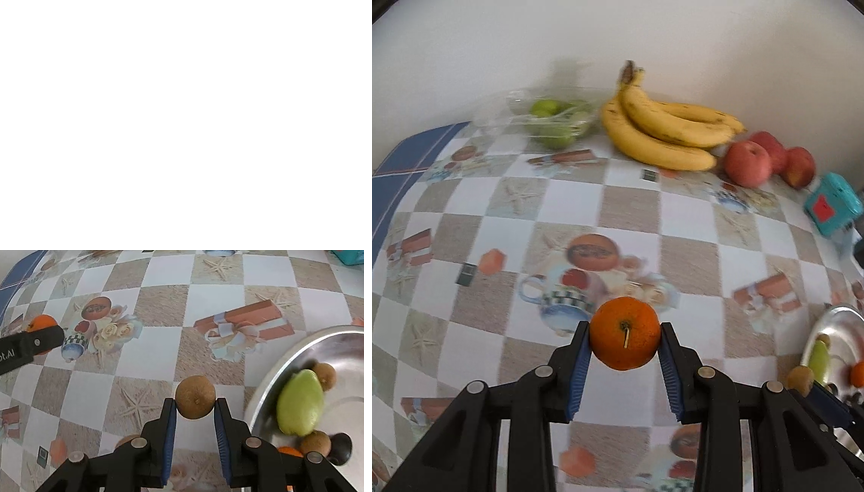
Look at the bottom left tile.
Query: need width of the brown kiwi near (196,397)
Result: About 24mm.
Query: Please report the distance between the lens and the brown kiwi near (196,397).
Result: About 115mm.
